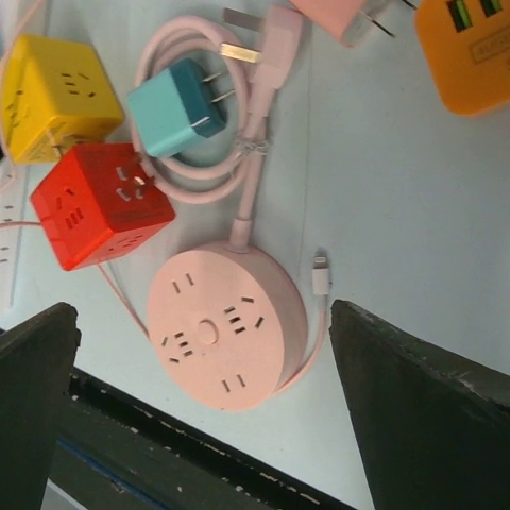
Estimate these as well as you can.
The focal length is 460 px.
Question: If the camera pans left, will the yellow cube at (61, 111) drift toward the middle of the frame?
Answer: yes

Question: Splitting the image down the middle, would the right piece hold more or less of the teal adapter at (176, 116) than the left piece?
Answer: less

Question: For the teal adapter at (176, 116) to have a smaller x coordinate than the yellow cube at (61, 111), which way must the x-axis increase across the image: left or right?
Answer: left

